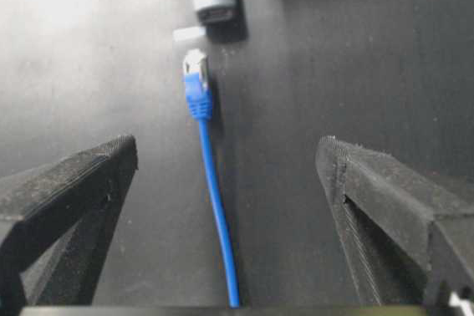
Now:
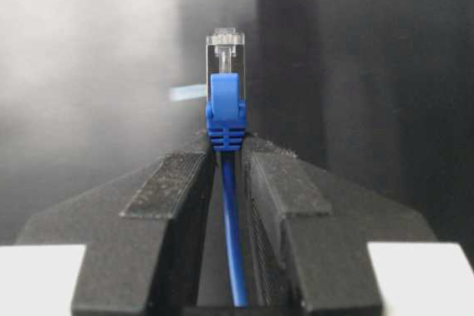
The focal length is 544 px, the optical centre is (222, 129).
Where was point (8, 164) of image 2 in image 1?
[47, 84]
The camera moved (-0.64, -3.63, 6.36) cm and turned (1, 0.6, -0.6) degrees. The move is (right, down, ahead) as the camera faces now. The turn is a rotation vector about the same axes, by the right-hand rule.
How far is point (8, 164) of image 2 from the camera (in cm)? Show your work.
Same point in image 1: (47, 84)
Lens distortion: small
Corrected for the turn = (47, 84) rotated by (-1, -0.6, 0.6) degrees = (41, 92)
Shift in y = 92 - 164 = -72 px
Pixels from centre = 92 - 129 = -37 px
Depth = (focal length · move down - pixels from centre · move ahead) / shift = (544 · (-3.63) - (-37) · 6.36) / (-72) = (-1974.72 - (-235.32)) / (-72) = -1739.4 / (-72) = 24.2 cm
